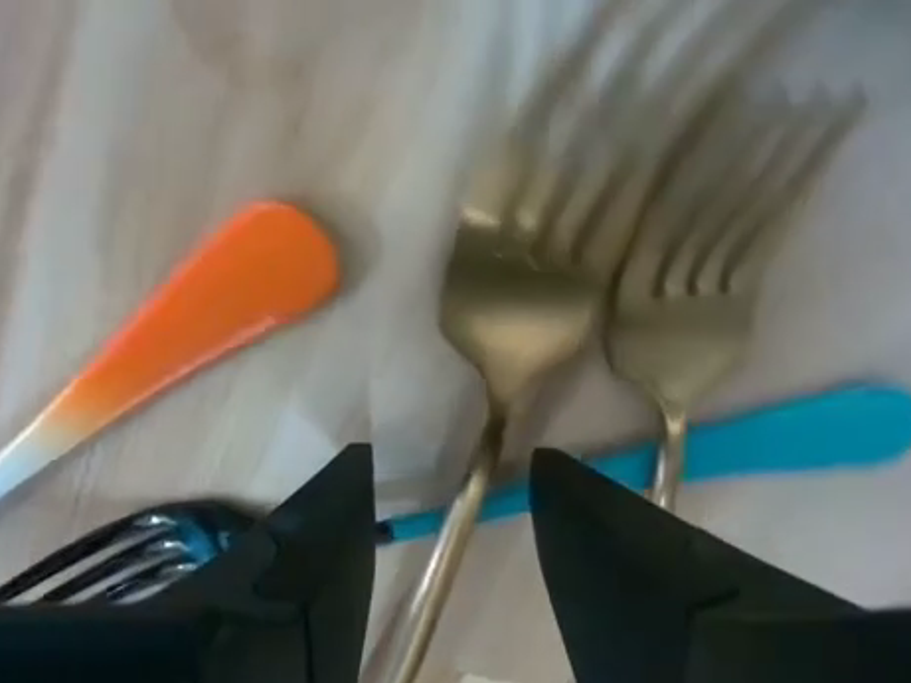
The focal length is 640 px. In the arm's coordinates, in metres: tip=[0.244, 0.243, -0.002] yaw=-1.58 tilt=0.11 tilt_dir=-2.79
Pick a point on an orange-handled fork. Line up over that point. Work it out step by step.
Orange-handled fork: at (186, 314)
Where the gripper would land: (453, 457)
Gap right in the image ≈ -0.041 m
Gap up in the image ≈ 0.031 m
Image right, in the arm's axes = (cos(yaw), sin(yaw)) = (cos(-1.58), sin(-1.58)) = (-0.009, -1.000)
Image up, in the arm's axes = (-sin(yaw), cos(yaw)) = (1.000, -0.009)
Move = gap right * image right + gap up * image up = -0.041 * (-0.009, -1.000) + 0.031 * (1.000, -0.009) = (0.031, 0.041) m
Goal = tip + move = (0.244, 0.243) + (0.031, 0.041) = (0.275, 0.284) m
Length of the move = sqrt(0.031^2 + 0.041^2) = 0.051 m
Lined up before the move (within 0.02 m)? 0.051 >= 0.02, so no
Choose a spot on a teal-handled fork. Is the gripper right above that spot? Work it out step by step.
Teal-handled fork: at (787, 435)
Where the gripper would land: (453, 457)
Gap right in the image ≈ 0.062 m
Gap up in the image ≈ 0.002 m
Image right, in the arm's axes = (cos(yaw), sin(yaw)) = (cos(-1.58), sin(-1.58)) = (-0.009, -1.000)
Image up, in the arm's axes = (-sin(yaw), cos(yaw)) = (1.000, -0.009)
Move = gap right * image right + gap up * image up = 0.062 * (-0.009, -1.000) + 0.002 * (1.000, -0.009) = (0.001, -0.062) m
Goal = tip + move = (0.244, 0.243) + (0.001, -0.062) = (0.245, 0.181) m
Length of the move = sqrt(0.001^2 + (-0.062)^2) = 0.062 m
Lined up (within 0.02 m)? 0.062 >= 0.02, so no
